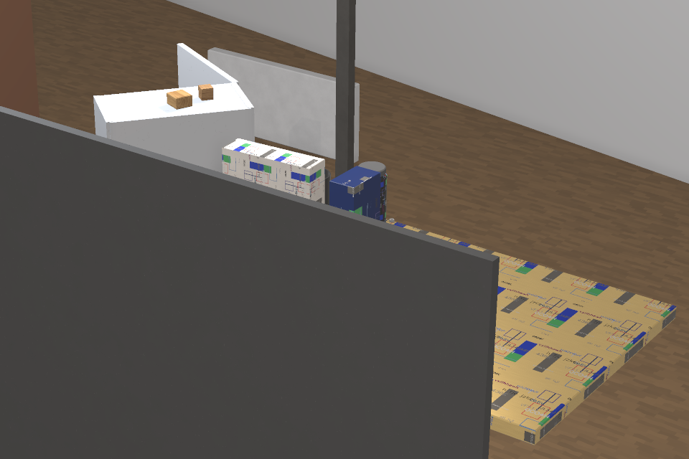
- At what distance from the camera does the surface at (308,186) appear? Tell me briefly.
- Around 3.1 metres.
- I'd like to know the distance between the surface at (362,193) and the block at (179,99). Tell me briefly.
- They're about 0.4 metres apart.
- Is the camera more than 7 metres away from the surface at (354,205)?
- nope
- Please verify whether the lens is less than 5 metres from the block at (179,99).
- yep
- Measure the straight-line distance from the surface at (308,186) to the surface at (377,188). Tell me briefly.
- It comes to 0.3 metres.
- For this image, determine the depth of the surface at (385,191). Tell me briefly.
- About 3.4 metres from the camera.
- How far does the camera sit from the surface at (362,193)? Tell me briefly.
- 3.3 metres or so.
